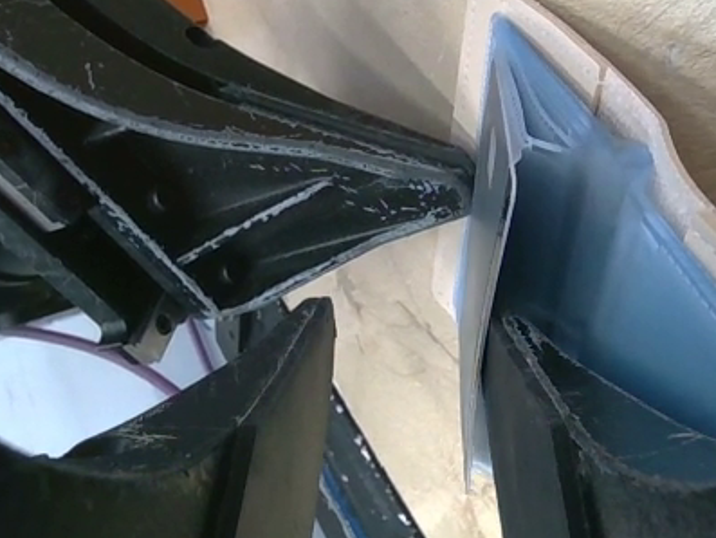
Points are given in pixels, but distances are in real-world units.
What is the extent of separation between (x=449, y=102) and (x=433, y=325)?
8.1 centimetres

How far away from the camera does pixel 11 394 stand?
265.0cm

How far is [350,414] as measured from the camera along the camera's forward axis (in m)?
0.337

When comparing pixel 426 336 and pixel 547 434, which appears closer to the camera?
pixel 547 434

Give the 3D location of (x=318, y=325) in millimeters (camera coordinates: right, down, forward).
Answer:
(-7, 10, 128)

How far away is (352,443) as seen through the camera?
0.339 metres

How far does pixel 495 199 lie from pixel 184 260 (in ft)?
0.297

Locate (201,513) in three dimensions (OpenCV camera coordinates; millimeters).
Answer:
(-13, 20, 61)

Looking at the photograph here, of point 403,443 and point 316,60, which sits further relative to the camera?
point 403,443

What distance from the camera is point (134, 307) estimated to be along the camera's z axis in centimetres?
19.8

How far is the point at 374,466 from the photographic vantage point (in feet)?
1.066

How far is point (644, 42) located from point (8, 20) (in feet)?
0.432

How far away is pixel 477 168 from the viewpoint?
0.176m

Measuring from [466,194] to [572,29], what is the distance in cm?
5.1

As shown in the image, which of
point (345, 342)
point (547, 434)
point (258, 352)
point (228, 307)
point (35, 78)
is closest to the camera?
point (547, 434)

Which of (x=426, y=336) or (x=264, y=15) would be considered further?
(x=264, y=15)

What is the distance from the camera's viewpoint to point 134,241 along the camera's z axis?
186mm

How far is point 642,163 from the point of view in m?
0.116

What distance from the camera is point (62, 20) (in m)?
0.161

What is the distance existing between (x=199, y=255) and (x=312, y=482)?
86 mm

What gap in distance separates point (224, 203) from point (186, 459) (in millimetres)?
129

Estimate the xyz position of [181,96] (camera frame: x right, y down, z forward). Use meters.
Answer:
(-0.042, -0.041, 0.168)

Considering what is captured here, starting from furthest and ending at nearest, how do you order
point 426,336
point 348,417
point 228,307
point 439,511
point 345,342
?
1. point 348,417
2. point 345,342
3. point 439,511
4. point 426,336
5. point 228,307
